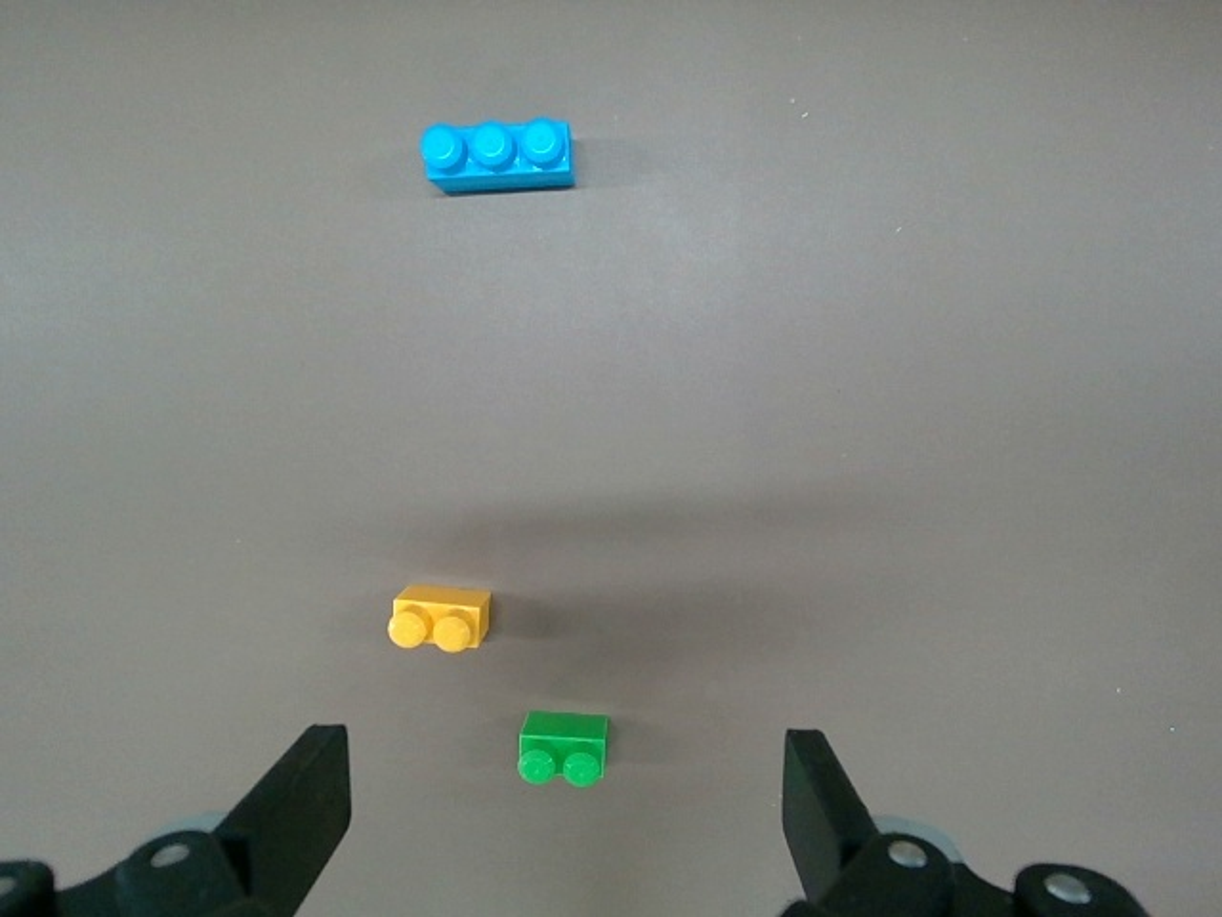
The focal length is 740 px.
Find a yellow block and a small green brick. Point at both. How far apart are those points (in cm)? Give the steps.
Yellow block: at (443, 616), depth ≈ 51.6 cm
Small green brick: at (558, 744), depth ≈ 53.3 cm
Gap across the image ≈ 12.4 cm
Depth gap = 53.3 − 51.6 = 1.7 cm
Straight-line distance = √(gap across the image² + depth gap²) = √(12.4² + 1.7²) = 12.5 cm
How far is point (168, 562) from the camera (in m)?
0.561
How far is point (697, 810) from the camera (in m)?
0.579
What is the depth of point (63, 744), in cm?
58.7
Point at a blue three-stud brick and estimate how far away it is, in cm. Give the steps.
Location: (485, 157)
Edge pixels: (425, 160), (570, 151)
Size in pixels = √((570 − 425)² + (160 − 151)²) = 145 px
Actual size ≈ 9.1 cm
Distance = focal length × actual size / size in pixels = 740 × 9.1 / 145 = 46.4 cm
